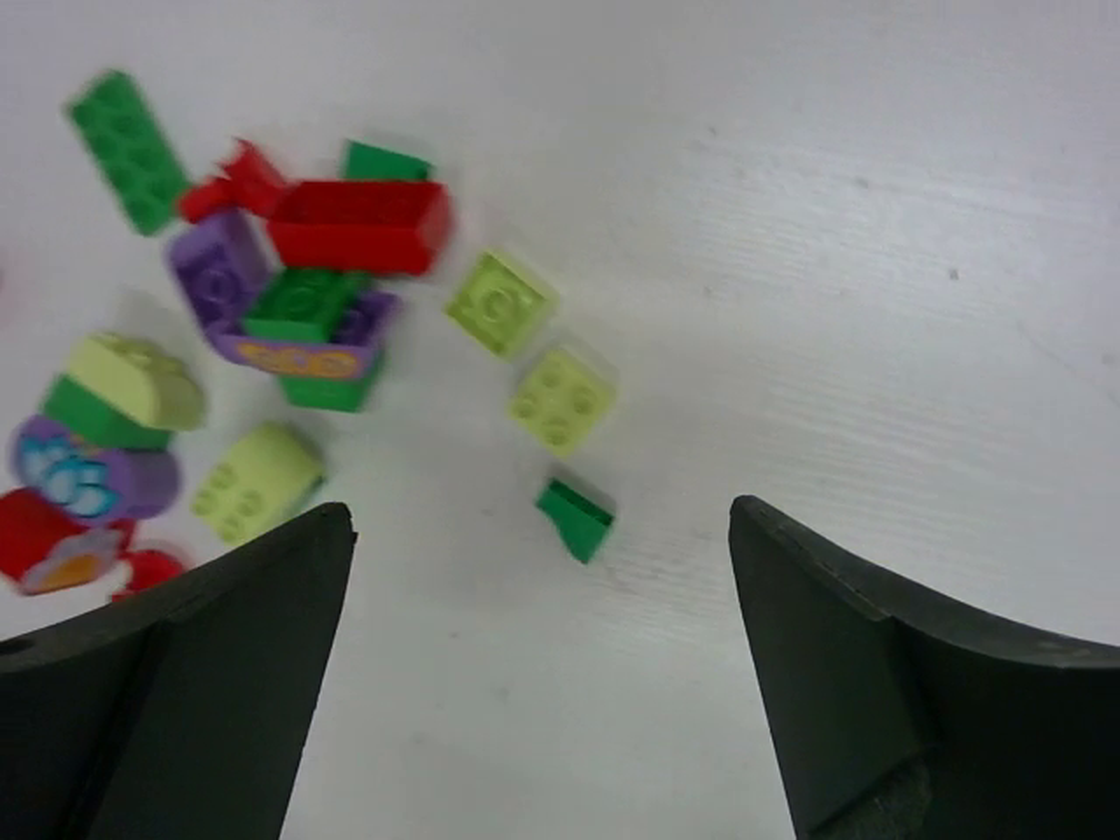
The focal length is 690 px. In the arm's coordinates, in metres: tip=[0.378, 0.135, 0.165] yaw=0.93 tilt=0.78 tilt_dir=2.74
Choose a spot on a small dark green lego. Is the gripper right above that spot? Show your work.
Small dark green lego: pixel (574, 518)
Going straight down, the gripper lands at: (626, 430)
Gap right in the picture ≈ -0.018 m
Gap up in the picture ≈ -0.034 m
Picture right, in the arm's axes = (cos(yaw), sin(yaw)) = (cos(0.93), sin(0.93)) = (0.598, 0.802)
Picture up, in the arm's axes = (-sin(yaw), cos(yaw)) = (-0.802, 0.598)
Move = gap right × picture right + gap up × picture up = -0.018 × (0.598, 0.802) + (-0.034) × (-0.802, 0.598) = (0.017, -0.035) m
Goal = tip + move = (0.378, 0.135) + (0.017, -0.035) = (0.395, 0.100) m
Distance to move = √(0.017² + (-0.035)²) = 0.039 m
Lined up (within 0.02 m)? 0.039 ≥ 0.02, so no
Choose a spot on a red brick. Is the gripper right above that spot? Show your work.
Red brick: pixel (359, 224)
Going straight down, the gripper lands at: (626, 430)
Gap right in the picture ≈ -0.091 m
Gap up in the picture ≈ 0.080 m
Picture right, in the arm's axes = (cos(yaw), sin(yaw)) = (cos(0.93), sin(0.93)) = (0.598, 0.802)
Picture up, in the arm's axes = (-sin(yaw), cos(yaw)) = (-0.802, 0.598)
Move = gap right × picture right + gap up × picture up = -0.091 × (0.598, 0.802) + 0.080 × (-0.802, 0.598) = (-0.119, -0.025) m
Goal = tip + move = (0.378, 0.135) + (-0.119, -0.025) = (0.259, 0.110) m
Distance to move = √((-0.119)² + (-0.025)²) = 0.122 m
Lined up (within 0.02 m)? 0.122 ≥ 0.02, so no
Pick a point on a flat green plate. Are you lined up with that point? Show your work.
Flat green plate: pixel (126, 149)
Going straight down, the gripper lands at: (626, 430)
Gap right in the picture ≈ -0.217 m
Gap up in the picture ≈ 0.122 m
Picture right, in the arm's axes = (cos(yaw), sin(yaw)) = (cos(0.93), sin(0.93)) = (0.598, 0.802)
Picture up, in the arm's axes = (-sin(yaw), cos(yaw)) = (-0.802, 0.598)
Move = gap right × picture right + gap up × picture up = -0.217 × (0.598, 0.802) + 0.122 × (-0.802, 0.598) = (-0.228, -0.101) m
Goal = tip + move = (0.378, 0.135) + (-0.228, -0.101) = (0.150, 0.034) m
Distance to move = √((-0.228)² + (-0.101)²) = 0.249 m
Lined up (within 0.02 m)? 0.249 ≥ 0.02, so no
